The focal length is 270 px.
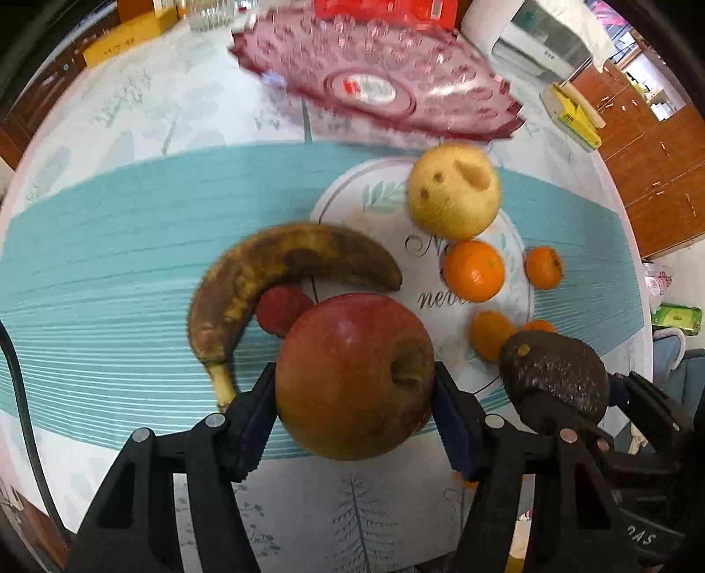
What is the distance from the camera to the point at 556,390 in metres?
0.09

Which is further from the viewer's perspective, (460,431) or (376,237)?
(376,237)

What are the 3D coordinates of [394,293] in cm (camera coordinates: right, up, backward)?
(2.9, 0.4, -18.0)

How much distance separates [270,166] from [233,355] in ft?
0.45

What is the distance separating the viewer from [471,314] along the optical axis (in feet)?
0.62

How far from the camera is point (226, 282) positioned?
13.2 centimetres

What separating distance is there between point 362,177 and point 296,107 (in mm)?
99

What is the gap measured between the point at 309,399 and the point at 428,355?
0.05 m

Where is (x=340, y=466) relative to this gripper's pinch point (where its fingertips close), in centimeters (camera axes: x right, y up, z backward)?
(-0.6, -7.2, -1.9)

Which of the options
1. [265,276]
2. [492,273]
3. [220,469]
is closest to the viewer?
[220,469]

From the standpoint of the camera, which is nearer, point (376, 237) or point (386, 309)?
point (386, 309)

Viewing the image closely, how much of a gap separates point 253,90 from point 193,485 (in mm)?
297

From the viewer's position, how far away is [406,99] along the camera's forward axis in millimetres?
227

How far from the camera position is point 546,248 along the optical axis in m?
0.19

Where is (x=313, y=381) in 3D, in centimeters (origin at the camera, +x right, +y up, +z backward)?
(-1.1, -2.6, -8.0)

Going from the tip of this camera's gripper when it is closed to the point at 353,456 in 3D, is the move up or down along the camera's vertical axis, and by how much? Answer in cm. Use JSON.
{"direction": "down", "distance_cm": 2.1}

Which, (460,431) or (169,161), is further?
(169,161)

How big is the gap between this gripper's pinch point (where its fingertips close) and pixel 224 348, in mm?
69

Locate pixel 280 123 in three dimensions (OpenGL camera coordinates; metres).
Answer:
(-0.061, 0.150, -0.191)

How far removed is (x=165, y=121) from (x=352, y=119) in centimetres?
18.1

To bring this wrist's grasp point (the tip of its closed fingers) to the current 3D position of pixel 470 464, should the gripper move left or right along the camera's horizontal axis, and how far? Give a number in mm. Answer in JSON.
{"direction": "right", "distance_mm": 34}

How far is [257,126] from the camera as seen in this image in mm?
186

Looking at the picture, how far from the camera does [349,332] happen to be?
0.275 feet

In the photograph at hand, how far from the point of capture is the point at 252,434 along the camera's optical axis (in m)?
0.07

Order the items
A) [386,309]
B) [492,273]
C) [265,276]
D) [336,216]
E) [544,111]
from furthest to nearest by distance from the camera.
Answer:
[544,111] → [336,216] → [492,273] → [265,276] → [386,309]

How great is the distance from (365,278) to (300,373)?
8.6cm

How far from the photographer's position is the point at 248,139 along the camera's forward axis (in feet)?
0.60
